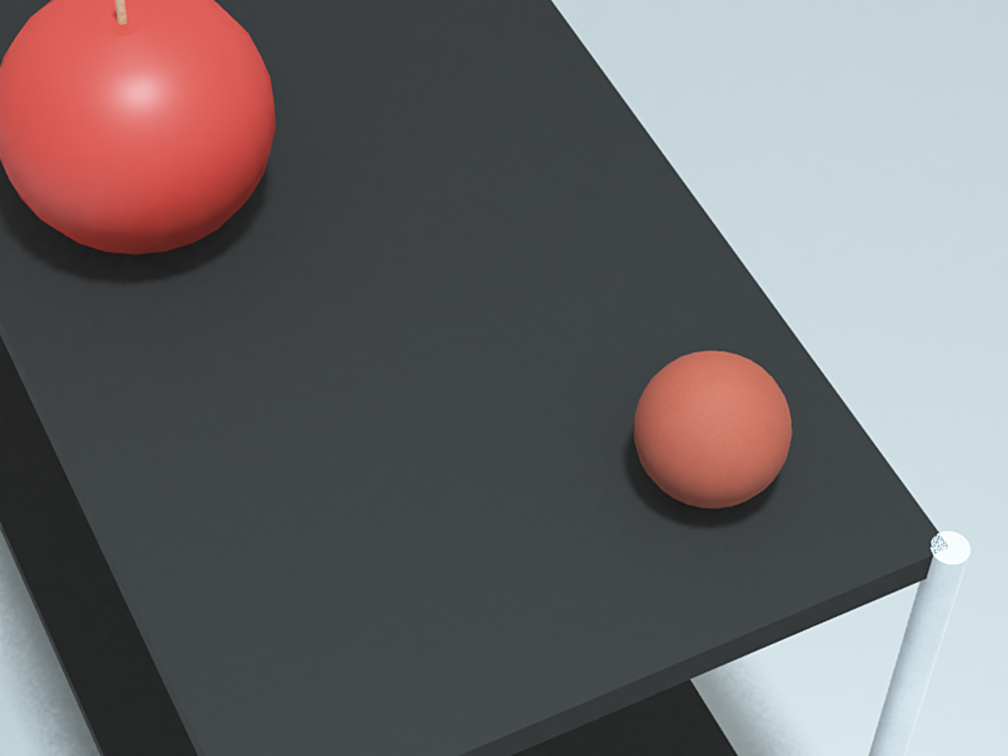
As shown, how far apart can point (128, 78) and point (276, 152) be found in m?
0.083

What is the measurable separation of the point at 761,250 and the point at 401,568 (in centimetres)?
40.1

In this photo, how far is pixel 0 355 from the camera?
2.980 ft

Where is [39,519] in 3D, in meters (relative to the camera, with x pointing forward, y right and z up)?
(0.862, -0.167, -0.051)

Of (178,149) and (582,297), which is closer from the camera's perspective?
(178,149)

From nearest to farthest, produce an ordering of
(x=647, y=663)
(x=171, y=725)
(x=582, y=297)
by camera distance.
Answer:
(x=647, y=663), (x=582, y=297), (x=171, y=725)

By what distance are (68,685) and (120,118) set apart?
0.287m

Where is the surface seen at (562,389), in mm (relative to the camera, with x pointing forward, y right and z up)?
(637, 16, -3)

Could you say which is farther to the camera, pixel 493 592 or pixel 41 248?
pixel 41 248

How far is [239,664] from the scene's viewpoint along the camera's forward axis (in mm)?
581

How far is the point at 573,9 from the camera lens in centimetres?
105.1

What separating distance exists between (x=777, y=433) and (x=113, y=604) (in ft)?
1.080

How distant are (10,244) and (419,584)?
160mm

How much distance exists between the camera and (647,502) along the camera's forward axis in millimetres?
615

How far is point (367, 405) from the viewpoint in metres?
0.632

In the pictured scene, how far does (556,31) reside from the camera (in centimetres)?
72.1

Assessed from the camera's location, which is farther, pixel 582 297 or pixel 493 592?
pixel 582 297

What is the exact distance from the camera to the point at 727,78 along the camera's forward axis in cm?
102.7

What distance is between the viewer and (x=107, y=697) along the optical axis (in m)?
0.818

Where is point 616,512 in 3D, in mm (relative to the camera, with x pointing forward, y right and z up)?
(612, 29, -34)

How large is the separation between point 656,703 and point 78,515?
0.720 feet

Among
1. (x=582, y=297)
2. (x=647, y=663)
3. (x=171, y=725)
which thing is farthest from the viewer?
(x=171, y=725)

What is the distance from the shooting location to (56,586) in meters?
0.845
